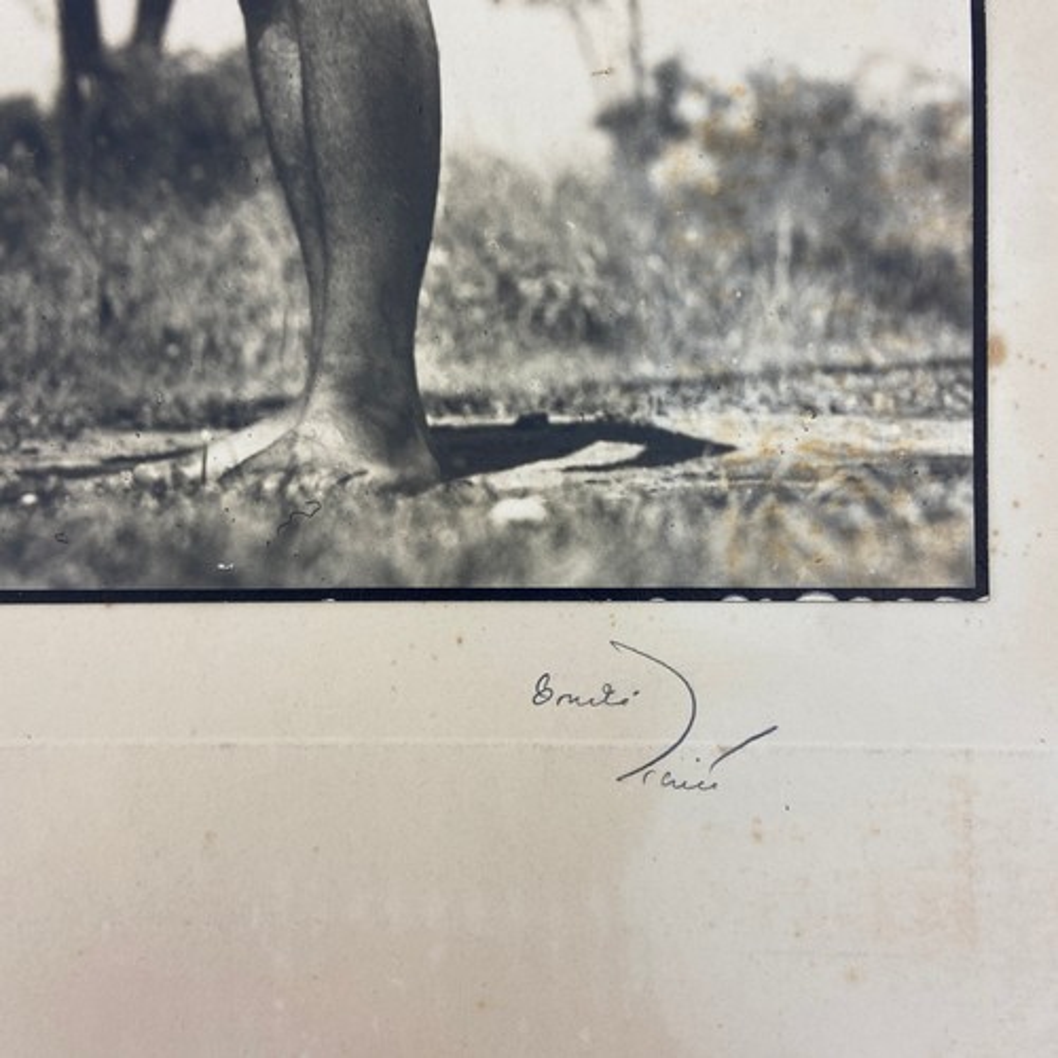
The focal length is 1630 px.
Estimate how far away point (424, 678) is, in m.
0.291
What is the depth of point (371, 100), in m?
0.293
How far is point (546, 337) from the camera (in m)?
0.290
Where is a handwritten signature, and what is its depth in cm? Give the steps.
Location: (663, 758)
Endpoints: (544, 673), (720, 764)
Span in pixels = sqrt((720 - 544)**2 + (764 - 673)**2) = 198 px
Real span ~ 3.5 cm
Depth = focal length * real span / span in pixels = 1630 * 3.5 / 198 = 28.8 cm
